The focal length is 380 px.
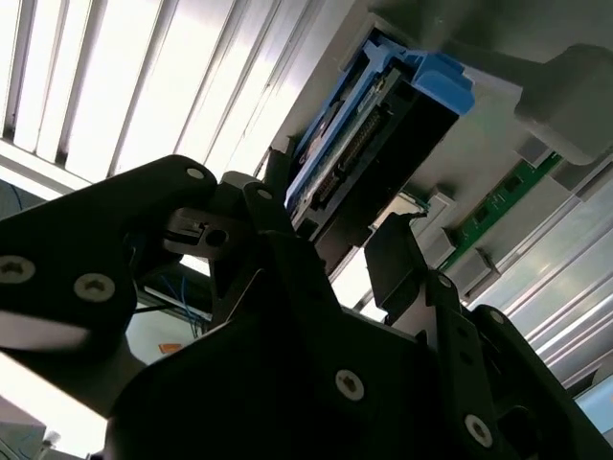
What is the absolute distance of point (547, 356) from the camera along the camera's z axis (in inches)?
14.56

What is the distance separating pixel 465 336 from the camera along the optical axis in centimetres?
9.0

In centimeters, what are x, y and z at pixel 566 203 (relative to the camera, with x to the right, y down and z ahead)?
(19.8, -1.8, 28.5)

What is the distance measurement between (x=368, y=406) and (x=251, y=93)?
0.24 m

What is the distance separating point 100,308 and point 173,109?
23.5 cm

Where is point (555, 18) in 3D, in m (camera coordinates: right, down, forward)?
(0.147, -0.123, 0.221)

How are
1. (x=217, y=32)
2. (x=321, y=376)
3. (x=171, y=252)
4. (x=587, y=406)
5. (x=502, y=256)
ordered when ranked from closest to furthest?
(x=321, y=376)
(x=171, y=252)
(x=217, y=32)
(x=502, y=256)
(x=587, y=406)

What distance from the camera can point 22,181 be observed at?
0.30 m

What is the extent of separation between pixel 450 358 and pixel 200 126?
0.24 m

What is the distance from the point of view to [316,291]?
8.1 cm

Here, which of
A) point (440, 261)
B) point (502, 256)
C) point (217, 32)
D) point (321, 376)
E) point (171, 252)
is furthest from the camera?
point (502, 256)

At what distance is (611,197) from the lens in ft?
0.92

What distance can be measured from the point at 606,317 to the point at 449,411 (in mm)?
372

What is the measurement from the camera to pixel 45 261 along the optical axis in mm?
64

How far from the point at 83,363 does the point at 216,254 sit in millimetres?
50

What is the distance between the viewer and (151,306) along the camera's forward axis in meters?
1.24

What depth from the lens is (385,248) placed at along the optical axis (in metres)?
0.15

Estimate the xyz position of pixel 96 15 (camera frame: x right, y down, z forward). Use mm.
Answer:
(-133, -135, 239)

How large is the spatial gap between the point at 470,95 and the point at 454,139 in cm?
17.3

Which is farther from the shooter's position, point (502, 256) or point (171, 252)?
point (502, 256)

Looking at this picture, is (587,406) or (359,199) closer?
(359,199)

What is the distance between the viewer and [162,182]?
0.10 metres
